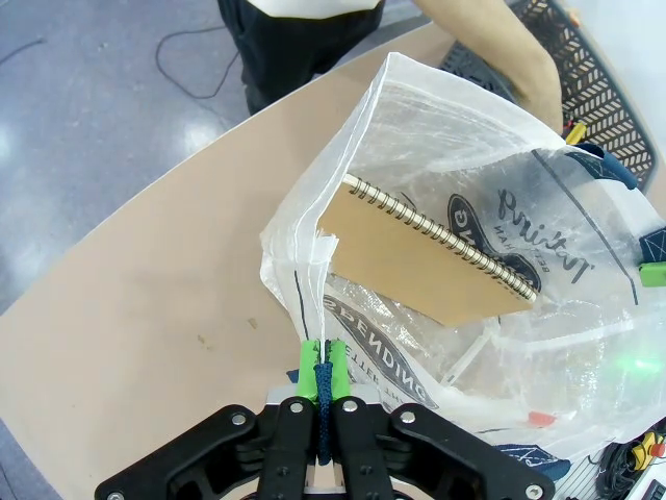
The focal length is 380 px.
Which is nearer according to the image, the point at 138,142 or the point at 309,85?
the point at 309,85

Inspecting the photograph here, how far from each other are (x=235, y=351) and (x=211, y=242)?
4.71 inches

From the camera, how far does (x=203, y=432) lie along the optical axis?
88 mm

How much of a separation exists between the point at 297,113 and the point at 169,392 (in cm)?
34.7

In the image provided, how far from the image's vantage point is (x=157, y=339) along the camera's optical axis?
0.372m

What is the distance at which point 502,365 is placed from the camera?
1.173 ft

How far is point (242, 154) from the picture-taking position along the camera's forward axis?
1.318ft

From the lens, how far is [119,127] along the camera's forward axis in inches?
46.65

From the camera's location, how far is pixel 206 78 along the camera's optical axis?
1253mm

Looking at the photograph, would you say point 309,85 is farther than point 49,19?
No

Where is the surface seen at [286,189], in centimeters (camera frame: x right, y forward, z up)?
(-5.1, 40.8, 7.2)

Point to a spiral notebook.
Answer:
[416,255]

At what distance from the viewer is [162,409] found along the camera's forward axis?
14.43 inches

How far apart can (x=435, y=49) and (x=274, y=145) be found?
271 mm

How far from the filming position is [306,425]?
9.4 cm

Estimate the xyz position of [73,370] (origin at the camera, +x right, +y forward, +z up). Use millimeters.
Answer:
(-299, 349, -133)

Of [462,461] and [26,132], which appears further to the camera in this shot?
[26,132]

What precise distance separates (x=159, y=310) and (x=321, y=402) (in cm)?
32.0
